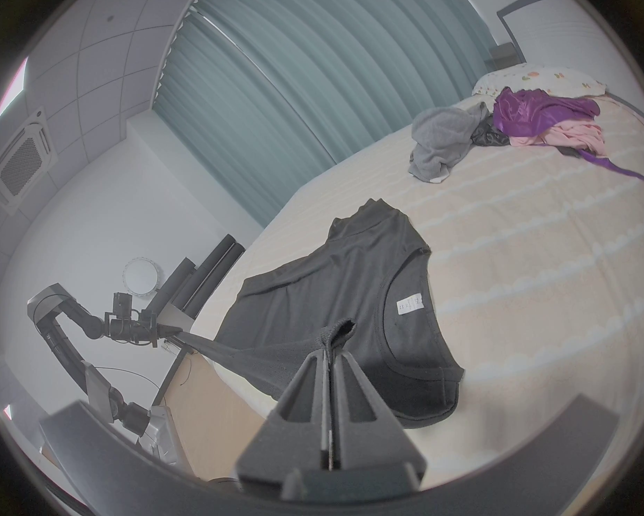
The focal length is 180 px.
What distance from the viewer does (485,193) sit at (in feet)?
0.742

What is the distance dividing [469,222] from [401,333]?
19.2cm

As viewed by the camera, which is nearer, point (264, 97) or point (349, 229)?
point (349, 229)

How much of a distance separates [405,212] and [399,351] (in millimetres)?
265

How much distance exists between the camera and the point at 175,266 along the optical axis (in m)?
1.904

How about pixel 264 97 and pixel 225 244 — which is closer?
pixel 264 97

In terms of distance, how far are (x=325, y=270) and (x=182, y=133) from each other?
9.681 ft

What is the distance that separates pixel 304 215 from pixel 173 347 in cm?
245.6

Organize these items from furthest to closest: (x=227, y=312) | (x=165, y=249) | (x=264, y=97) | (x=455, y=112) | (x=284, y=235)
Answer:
(x=165, y=249), (x=264, y=97), (x=284, y=235), (x=227, y=312), (x=455, y=112)

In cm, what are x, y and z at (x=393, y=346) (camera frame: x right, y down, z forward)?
(7.9, 9.9, 18.0)

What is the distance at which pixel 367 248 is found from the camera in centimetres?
33.1

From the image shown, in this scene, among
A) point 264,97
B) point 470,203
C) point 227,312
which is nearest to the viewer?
point 470,203

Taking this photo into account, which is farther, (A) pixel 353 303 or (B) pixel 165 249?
(B) pixel 165 249

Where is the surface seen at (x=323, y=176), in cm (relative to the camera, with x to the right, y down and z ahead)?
(1.1, -60.9, 127.9)

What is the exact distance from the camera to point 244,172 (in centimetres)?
203.5

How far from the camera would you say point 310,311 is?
0.313 m

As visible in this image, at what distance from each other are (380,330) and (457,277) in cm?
11.5

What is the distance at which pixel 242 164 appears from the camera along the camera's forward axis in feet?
6.365

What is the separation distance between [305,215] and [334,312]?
58.9 cm

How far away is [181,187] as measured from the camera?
195.6 cm

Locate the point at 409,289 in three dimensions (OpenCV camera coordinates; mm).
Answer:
(114, 40, 218)

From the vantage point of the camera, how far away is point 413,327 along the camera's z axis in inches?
7.07

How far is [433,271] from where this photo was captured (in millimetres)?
214
